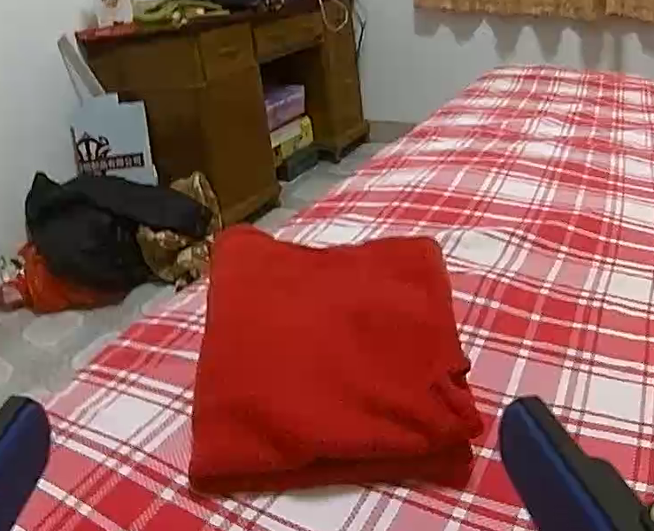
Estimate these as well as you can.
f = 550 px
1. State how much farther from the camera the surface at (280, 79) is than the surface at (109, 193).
2.0 feet.
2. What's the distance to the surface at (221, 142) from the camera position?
5.6 feet.
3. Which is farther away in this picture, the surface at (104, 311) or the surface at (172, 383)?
The surface at (104, 311).
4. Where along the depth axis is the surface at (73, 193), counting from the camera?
5.2 feet.
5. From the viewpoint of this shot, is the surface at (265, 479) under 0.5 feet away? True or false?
False.
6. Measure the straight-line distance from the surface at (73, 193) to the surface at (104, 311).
1.3 feet.
